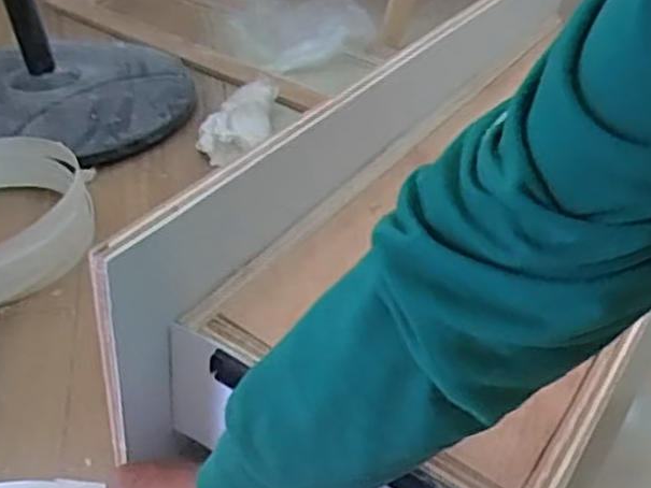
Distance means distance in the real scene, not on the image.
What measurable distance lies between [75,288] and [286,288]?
0.327m

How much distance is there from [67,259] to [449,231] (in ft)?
1.864

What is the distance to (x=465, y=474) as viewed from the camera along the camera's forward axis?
0.419 m

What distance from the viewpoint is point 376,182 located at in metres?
0.607

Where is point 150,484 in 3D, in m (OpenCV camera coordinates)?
(-0.107, 0.147, 0.454)

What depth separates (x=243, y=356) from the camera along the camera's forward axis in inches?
18.55

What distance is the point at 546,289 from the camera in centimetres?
27.1

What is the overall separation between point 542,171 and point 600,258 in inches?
1.43

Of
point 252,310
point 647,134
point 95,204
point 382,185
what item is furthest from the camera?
point 95,204

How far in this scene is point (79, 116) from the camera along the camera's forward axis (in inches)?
37.67

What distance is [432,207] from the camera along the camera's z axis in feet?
0.982

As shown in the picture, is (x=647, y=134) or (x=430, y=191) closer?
(x=647, y=134)

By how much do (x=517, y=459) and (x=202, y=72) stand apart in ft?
2.859

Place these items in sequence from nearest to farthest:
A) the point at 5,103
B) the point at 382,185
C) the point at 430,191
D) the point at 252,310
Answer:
the point at 430,191
the point at 252,310
the point at 382,185
the point at 5,103

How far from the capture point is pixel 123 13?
131.8cm

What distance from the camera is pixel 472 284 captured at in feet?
0.926

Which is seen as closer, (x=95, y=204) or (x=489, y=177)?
(x=489, y=177)

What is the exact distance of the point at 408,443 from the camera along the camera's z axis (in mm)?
339

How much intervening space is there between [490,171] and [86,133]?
749 millimetres

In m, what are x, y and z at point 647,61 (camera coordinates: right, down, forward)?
(0.095, -0.053, 0.221)

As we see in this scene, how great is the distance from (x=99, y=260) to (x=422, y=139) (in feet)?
1.146

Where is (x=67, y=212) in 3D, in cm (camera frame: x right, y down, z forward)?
(-26.1, -3.0, 79.3)

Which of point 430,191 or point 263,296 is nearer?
point 430,191
